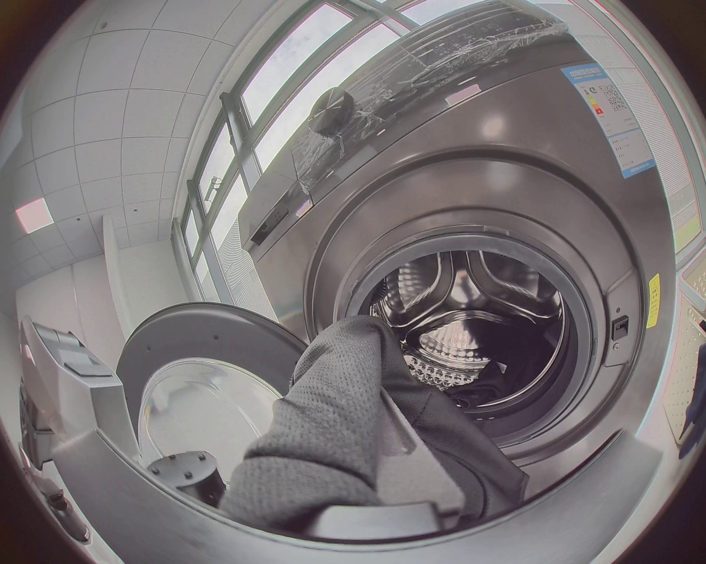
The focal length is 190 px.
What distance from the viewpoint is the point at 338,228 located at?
227mm

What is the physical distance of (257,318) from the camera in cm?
27.2

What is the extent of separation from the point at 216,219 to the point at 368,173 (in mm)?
2651

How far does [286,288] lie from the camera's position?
31.5 centimetres

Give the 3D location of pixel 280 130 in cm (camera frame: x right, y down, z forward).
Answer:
(-56.5, -117.5, 117.7)

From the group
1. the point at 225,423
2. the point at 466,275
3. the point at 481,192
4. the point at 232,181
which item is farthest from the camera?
the point at 232,181

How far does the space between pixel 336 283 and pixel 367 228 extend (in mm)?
89

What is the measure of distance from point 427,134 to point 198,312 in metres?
0.36

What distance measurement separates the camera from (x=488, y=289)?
38.5 cm

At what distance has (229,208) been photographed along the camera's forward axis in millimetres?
1770

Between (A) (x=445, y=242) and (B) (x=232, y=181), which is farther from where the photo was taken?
(B) (x=232, y=181)

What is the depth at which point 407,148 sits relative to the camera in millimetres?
152

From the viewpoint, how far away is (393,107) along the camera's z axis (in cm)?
13.9

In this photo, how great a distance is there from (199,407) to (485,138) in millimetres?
459

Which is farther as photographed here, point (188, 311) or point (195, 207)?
point (195, 207)

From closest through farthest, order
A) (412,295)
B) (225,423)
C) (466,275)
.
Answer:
1. (225,423)
2. (466,275)
3. (412,295)

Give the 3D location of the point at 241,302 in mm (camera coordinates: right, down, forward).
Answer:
(-1391, 255, 2160)

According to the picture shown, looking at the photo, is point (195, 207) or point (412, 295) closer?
point (412, 295)

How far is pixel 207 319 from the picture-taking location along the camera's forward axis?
0.780 ft

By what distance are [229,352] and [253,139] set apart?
1809mm

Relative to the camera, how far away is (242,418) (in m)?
0.20

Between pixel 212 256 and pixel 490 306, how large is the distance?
9.945 feet

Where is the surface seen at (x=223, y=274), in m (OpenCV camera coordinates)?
(-1.805, -0.103, 2.340)
